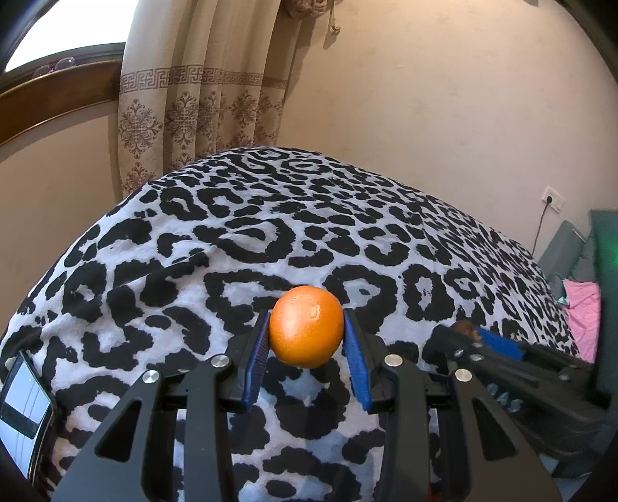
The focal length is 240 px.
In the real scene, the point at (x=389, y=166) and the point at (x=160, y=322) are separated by 1134 mm, point to point.
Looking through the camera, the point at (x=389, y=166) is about 1039 mm away.
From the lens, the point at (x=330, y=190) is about 345 mm away.
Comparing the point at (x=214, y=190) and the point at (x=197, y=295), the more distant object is the point at (x=214, y=190).
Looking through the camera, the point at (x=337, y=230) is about 263 mm away.
